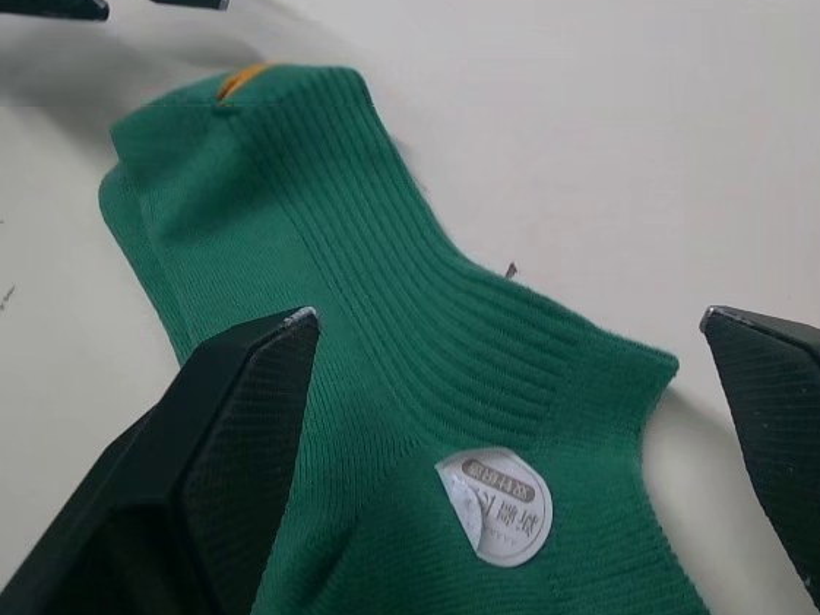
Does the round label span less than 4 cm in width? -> yes
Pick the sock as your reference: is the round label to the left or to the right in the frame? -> right
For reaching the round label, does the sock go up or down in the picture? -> down
